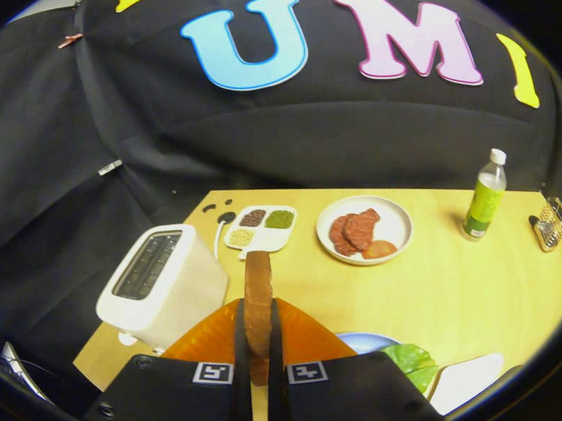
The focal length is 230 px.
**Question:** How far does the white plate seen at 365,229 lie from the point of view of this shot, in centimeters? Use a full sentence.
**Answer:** The depth of the white plate seen at 365,229 is 44.2 cm.

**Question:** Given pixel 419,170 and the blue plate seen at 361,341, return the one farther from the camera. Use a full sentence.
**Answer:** Measured from the camera, the farther of pixel 419,170 and the blue plate seen at 361,341 is pixel 419,170.

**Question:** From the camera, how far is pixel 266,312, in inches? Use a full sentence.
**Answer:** The depth of pixel 266,312 is 4.4 in.

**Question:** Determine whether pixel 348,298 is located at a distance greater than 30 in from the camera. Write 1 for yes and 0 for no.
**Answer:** 0

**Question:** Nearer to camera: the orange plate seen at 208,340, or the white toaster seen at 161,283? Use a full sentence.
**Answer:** In the comparison between the orange plate seen at 208,340 and the white toaster seen at 161,283, the closer to the camera is the orange plate.

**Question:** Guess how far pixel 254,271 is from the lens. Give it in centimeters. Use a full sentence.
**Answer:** From the viewpoint of this photo, pixel 254,271 is 13.5 cm away.

